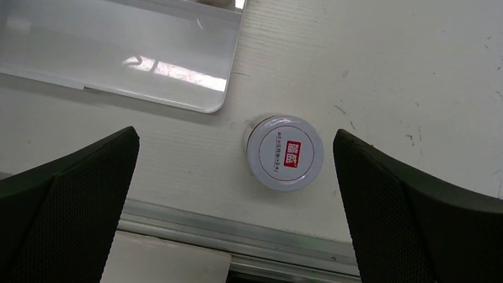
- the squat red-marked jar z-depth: 26.4 cm
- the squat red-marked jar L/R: right
